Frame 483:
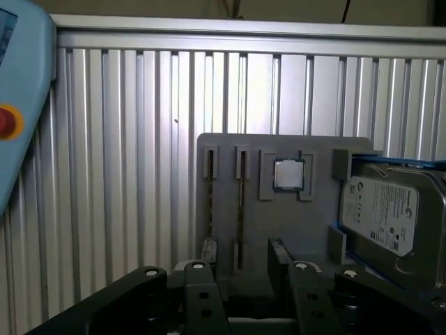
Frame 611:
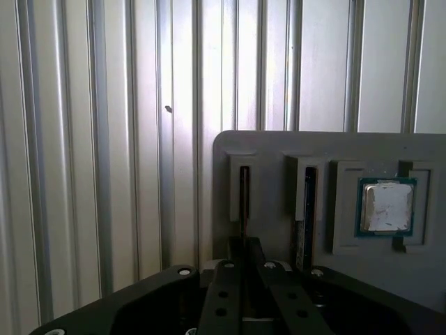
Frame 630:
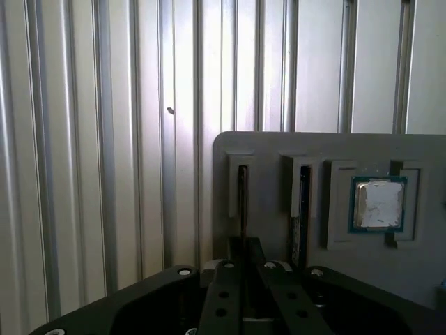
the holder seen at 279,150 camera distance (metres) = 0.175
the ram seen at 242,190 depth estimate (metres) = 0.172
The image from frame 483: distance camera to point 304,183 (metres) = 0.318
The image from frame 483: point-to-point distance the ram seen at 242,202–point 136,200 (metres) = 0.126
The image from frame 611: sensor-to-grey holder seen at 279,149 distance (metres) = 0.166
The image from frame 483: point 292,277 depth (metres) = 0.102
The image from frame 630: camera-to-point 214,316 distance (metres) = 0.078
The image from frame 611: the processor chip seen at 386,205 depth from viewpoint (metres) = 0.163
